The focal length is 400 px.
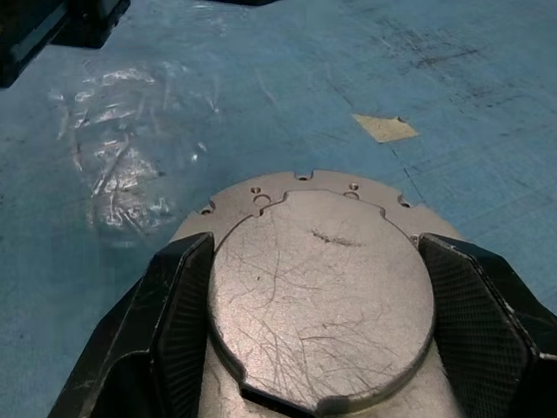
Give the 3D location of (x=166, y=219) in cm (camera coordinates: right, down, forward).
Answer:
(-4.5, 0.5, 15.8)

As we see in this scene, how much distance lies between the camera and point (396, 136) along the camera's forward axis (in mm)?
205

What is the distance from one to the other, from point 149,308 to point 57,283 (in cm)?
8.7

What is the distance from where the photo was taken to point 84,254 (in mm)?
145

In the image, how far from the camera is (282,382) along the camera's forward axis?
0.076 meters

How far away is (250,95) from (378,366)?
17.7 centimetres

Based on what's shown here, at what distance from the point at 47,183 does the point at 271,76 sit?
13.7 centimetres

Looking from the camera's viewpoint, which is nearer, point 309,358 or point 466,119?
point 309,358

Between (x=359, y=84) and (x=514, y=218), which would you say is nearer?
(x=514, y=218)

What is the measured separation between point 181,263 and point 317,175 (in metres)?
0.062

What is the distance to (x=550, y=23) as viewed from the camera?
0.308 metres

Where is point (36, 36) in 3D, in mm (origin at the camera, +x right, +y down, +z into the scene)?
(-53, -38, 84)

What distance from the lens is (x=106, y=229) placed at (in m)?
0.154

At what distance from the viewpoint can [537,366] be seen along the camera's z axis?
6.1 centimetres

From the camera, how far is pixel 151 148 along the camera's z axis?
0.620 ft

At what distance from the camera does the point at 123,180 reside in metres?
0.174

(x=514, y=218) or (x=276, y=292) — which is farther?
(x=514, y=218)

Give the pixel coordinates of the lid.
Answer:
(318, 292)
